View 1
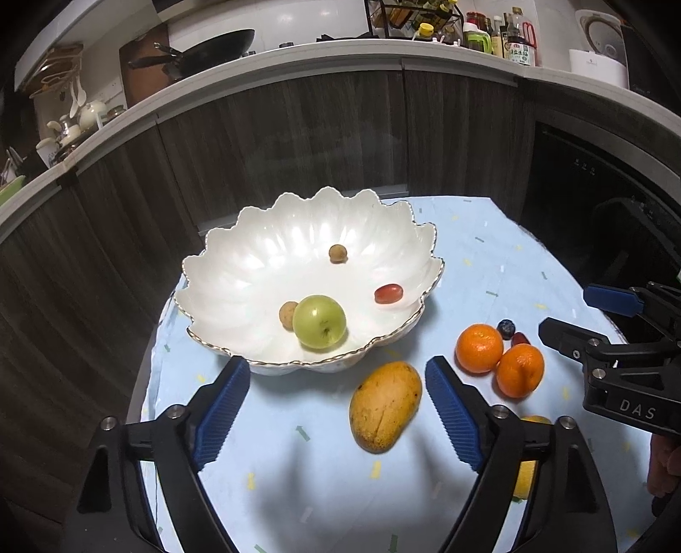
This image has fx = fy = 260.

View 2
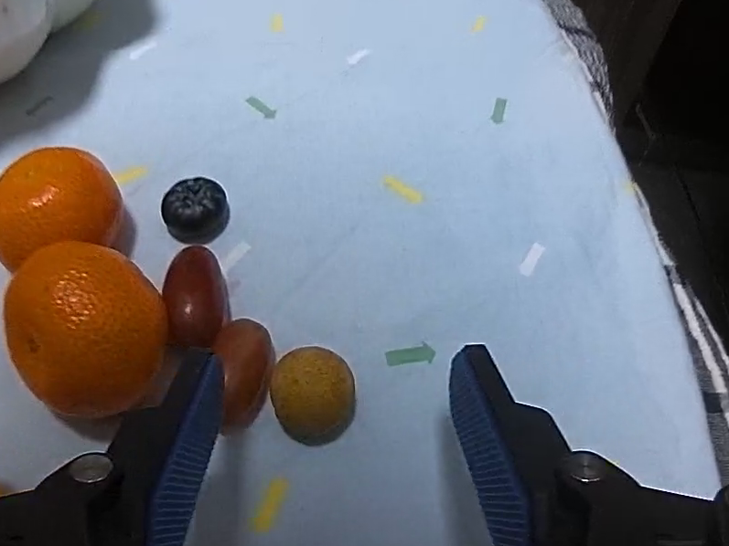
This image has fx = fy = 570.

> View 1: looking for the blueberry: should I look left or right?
right
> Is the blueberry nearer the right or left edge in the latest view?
left
